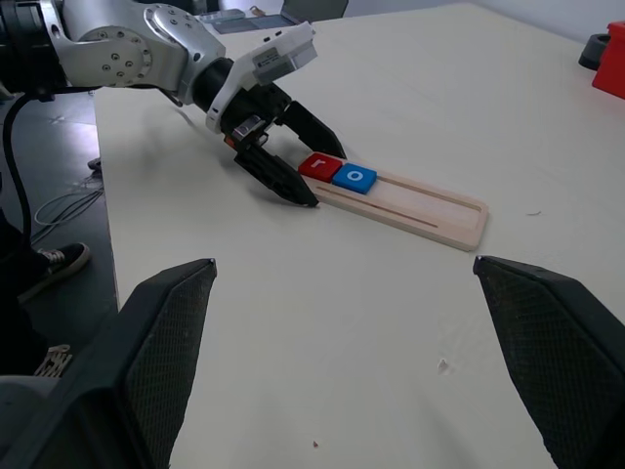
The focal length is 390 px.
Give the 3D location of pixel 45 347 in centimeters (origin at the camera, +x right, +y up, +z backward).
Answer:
(-63.8, -27.6, -92.7)

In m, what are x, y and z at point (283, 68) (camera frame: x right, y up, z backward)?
(-0.017, 0.121, -0.282)

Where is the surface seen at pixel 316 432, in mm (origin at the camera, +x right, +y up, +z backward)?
(5, -96, -186)

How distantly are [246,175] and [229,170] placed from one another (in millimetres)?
17

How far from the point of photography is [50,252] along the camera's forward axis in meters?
1.084

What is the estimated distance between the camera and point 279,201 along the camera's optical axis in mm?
317

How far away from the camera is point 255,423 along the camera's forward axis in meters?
0.188

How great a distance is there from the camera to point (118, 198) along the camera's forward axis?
318mm

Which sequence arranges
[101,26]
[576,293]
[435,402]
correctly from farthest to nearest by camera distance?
[101,26] → [435,402] → [576,293]

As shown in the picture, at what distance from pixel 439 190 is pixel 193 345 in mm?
273

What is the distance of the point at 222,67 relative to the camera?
30.6 cm

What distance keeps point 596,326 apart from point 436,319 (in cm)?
17.4

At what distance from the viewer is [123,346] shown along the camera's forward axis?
61 millimetres

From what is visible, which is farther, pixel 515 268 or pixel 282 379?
pixel 282 379

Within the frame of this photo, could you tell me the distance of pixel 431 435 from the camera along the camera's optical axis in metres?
0.183

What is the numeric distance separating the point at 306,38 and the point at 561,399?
10.70 inches

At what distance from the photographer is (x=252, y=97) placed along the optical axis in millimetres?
299

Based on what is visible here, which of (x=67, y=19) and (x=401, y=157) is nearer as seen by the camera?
(x=67, y=19)

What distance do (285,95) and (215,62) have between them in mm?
62

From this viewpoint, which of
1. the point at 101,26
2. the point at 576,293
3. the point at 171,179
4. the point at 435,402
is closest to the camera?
the point at 576,293

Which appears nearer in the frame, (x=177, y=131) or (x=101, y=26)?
(x=101, y=26)

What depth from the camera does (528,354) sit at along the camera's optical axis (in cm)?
7.9

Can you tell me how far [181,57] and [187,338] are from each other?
0.931ft
